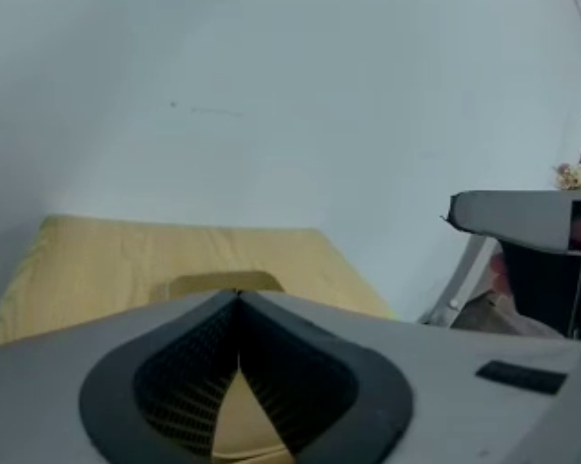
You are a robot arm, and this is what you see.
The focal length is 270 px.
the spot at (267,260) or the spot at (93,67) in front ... the spot at (93,67)
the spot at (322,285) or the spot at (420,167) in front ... the spot at (322,285)
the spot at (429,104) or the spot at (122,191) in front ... the spot at (122,191)
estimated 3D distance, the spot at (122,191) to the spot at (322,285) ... 40.3 centimetres
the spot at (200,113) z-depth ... 42.5 centimetres
